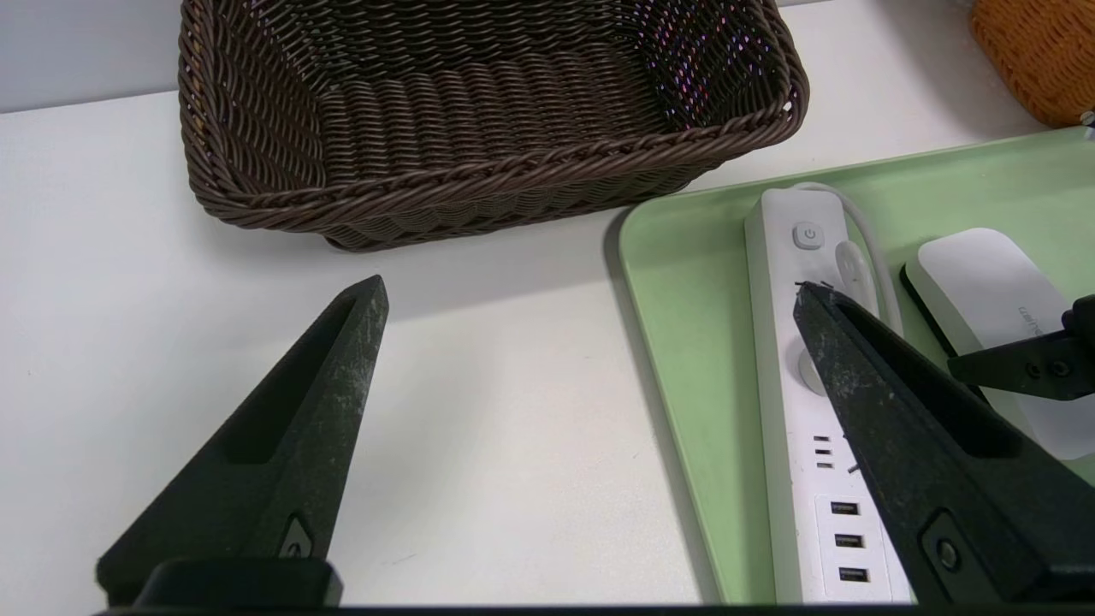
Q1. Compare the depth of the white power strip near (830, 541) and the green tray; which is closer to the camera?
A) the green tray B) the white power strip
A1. B) the white power strip

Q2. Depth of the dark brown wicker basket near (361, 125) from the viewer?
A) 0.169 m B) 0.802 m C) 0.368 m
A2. C) 0.368 m

